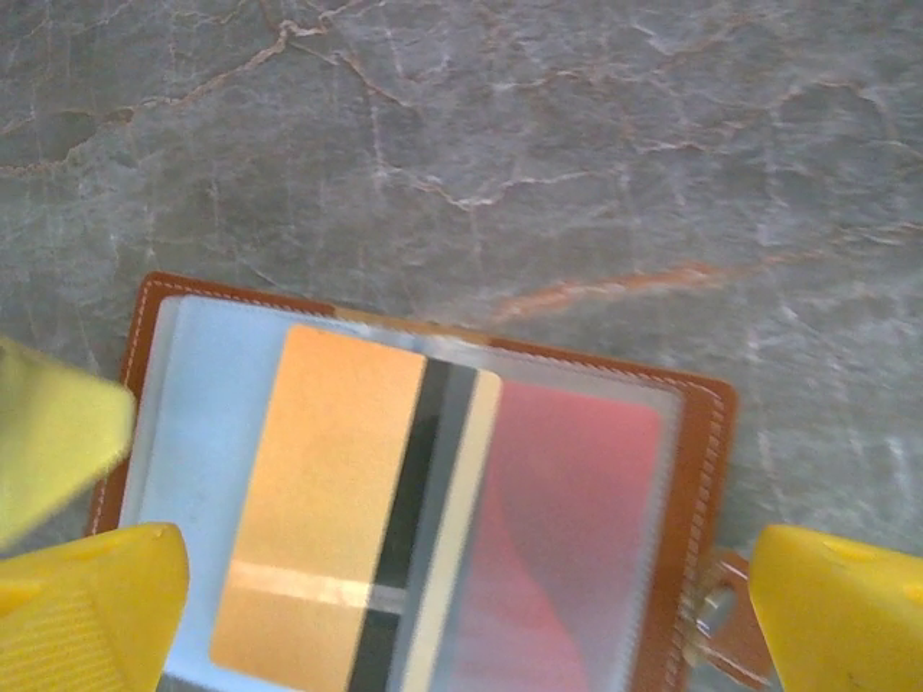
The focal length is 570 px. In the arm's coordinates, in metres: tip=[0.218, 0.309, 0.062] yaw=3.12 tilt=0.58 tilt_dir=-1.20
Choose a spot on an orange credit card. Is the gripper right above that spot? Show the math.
Orange credit card: at (354, 526)
Going straight down, the gripper lands at: (509, 505)
Error right in the picture ≈ -0.038 m
Error up in the picture ≈ -0.006 m
Picture right, in the arm's axes = (cos(yaw), sin(yaw)) = (cos(3.12), sin(3.12)) = (-1.000, 0.022)
Picture up, in the arm's axes = (-sin(yaw), cos(yaw)) = (-0.022, -1.000)
Move = error right · picture right + error up · picture up = -0.038 · (-1.000, 0.022) + (-0.006) · (-0.022, -1.000) = (0.038, 0.005) m
Target = tip + move = (0.218, 0.309) + (0.038, 0.005) = (0.256, 0.314) m
Length of the move = √(0.038² + 0.005²) = 0.038 m
Lined up (within 0.02 m)? 0.038 ≥ 0.02, so no
